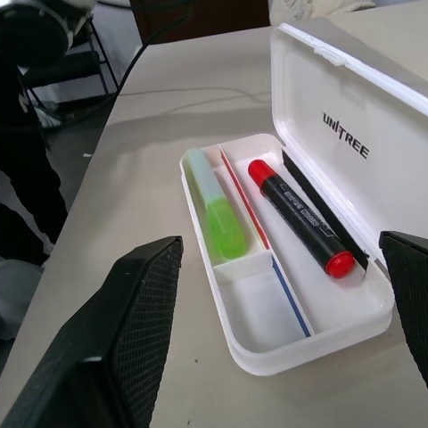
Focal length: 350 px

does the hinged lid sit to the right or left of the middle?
right
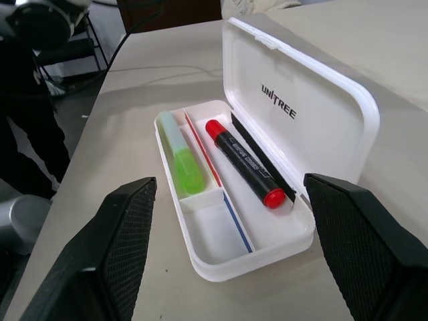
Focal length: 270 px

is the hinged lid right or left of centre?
right
